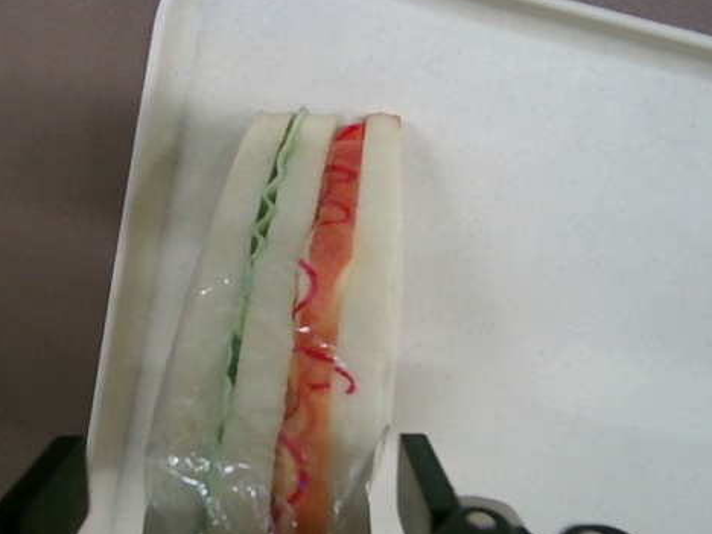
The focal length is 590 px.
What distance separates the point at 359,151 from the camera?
171 millimetres

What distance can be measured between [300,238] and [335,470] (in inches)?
2.24

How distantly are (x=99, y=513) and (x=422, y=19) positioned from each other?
217mm

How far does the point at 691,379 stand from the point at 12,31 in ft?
0.842

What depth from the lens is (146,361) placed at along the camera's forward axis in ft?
0.694

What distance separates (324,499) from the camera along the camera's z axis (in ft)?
0.410

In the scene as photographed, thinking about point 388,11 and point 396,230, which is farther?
point 388,11

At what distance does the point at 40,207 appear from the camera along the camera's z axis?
0.655 feet

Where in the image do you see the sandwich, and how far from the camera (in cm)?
(289, 371), 13.2 cm

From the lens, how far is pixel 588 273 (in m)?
0.201

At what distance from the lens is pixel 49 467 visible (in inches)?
4.88

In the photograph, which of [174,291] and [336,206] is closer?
[336,206]

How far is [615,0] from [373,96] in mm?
77

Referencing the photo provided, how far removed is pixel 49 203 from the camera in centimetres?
19.9

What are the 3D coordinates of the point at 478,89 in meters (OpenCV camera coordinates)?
(0.038, -0.056, 0.186)

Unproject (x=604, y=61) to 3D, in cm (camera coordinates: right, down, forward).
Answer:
(7.6, -6.3, 18.4)

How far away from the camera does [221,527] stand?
0.378 feet

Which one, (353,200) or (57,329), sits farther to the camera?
(57,329)
